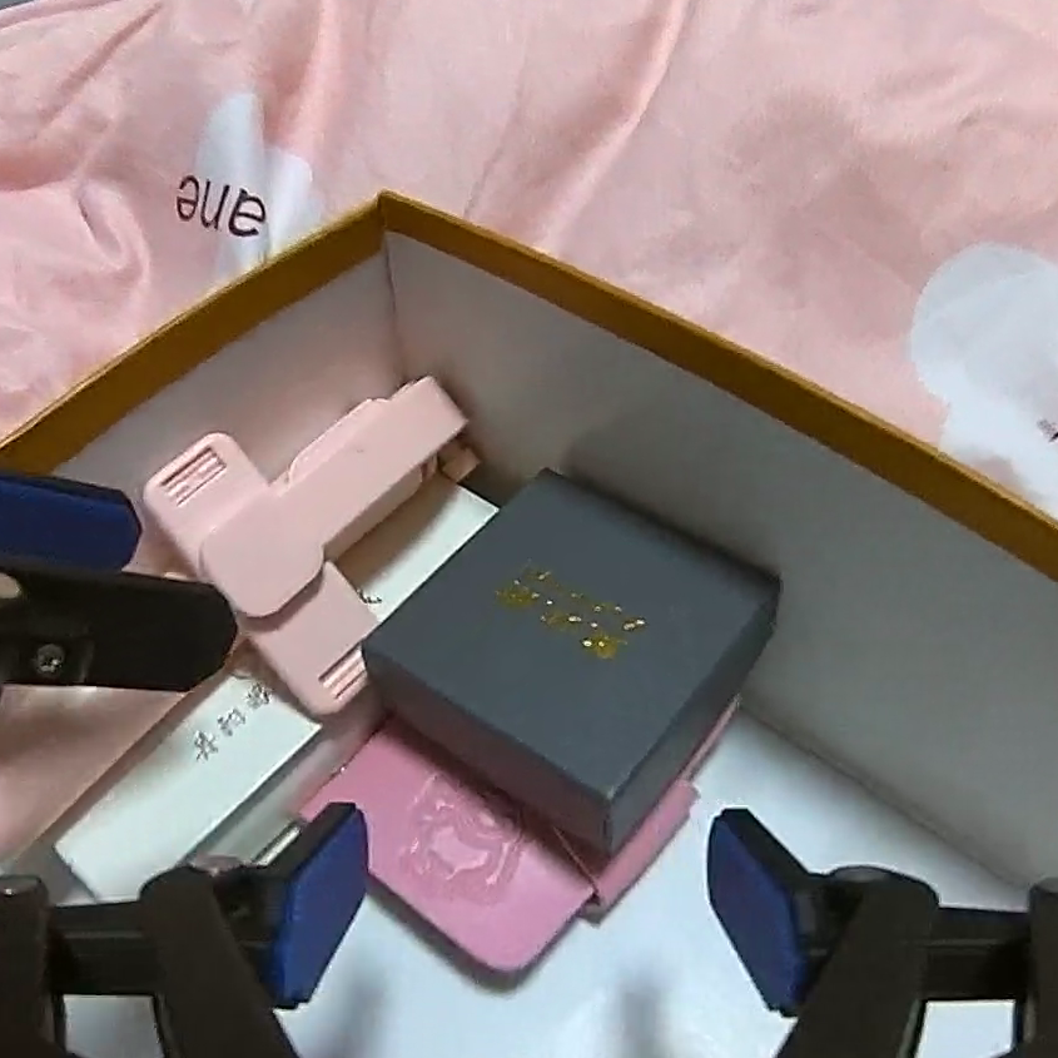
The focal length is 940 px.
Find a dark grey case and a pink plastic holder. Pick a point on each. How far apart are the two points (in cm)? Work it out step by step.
Dark grey case: at (574, 650), depth ≈ 21.1 cm
Pink plastic holder: at (261, 537), depth ≈ 21.5 cm
Gap in the image plane ≈ 7.8 cm
Depth gap = 21.5 − 21.1 = 0.4 cm
Straight-line distance = √(gap in the image plane² + depth gap²) = √(7.8² + 0.4²) = 7.8 cm
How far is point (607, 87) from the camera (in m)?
0.312
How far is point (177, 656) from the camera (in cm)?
13.3
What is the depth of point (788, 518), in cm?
20.2
